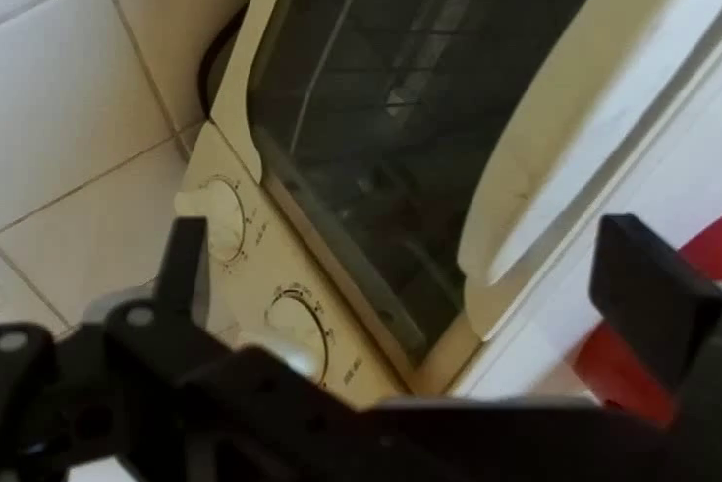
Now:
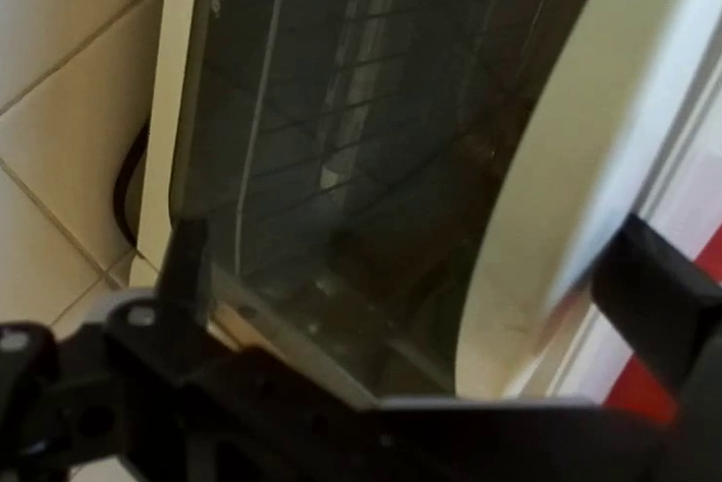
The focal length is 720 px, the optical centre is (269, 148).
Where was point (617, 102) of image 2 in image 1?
[641, 18]
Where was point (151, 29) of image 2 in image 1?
out of view
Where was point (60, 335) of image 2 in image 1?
[125, 177]
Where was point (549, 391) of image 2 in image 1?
[530, 284]
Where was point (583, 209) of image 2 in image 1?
[591, 105]
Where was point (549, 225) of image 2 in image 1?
[560, 115]
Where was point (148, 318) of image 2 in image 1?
on the gripper
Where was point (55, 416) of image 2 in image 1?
on the gripper
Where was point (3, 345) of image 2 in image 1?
on the gripper
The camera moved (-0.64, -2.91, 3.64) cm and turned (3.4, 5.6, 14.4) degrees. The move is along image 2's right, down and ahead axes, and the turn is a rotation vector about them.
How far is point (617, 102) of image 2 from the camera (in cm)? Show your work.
Same point in image 1: (641, 18)
Lens distortion: small
Corrected for the turn = (641, 18) rotated by (-3.4, -5.6, -14.4) degrees = (517, -9)
Disparity in y = -9 - 102 = -111 px
Pixels from centre = -9 - 148 = -157 px
Depth = (focal length · move down - pixels from centre · move ahead) / disparity = (720 · (-2.91) - (-157) · 3.64) / (-111) = (-2095.2 - (-571.48)) / (-111) = -1523.72 / (-111) = 13.7 cm
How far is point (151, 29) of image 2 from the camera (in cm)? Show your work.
Same point in image 1: out of view, so can't triangulate
Depth by eye ≈ 31.4 cm
